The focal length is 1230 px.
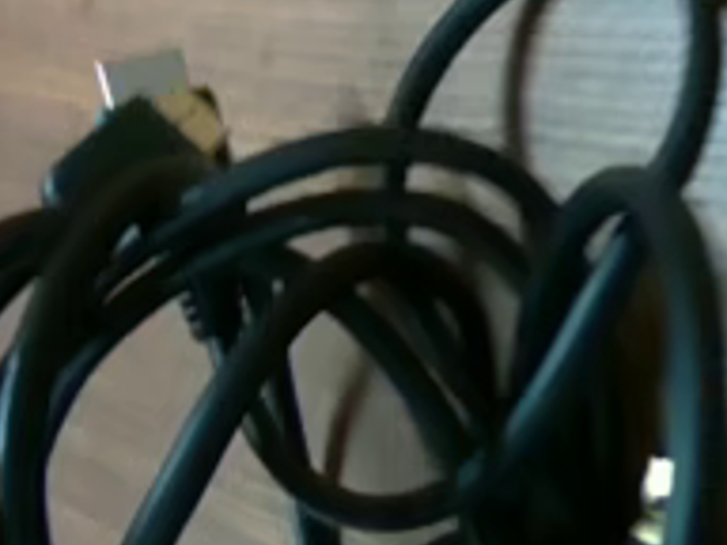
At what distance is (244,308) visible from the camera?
21.4 cm

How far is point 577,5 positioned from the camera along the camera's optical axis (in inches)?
7.62

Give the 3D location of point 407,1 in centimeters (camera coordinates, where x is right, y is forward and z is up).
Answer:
(0.9, 22.9, 4.8)

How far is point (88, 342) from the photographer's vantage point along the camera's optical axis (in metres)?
0.20

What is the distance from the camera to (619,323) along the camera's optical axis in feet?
0.60

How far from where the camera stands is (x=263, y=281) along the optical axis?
209 millimetres

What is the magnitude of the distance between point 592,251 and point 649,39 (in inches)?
1.30

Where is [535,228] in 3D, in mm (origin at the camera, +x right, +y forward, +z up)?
(27, 193, 7)

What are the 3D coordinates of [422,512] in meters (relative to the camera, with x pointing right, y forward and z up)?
(0.009, 0.186, -0.036)

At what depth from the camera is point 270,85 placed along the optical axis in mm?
264

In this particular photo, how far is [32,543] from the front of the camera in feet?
0.60

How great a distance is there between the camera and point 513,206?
0.650ft

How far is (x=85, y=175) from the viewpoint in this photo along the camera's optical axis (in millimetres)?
205
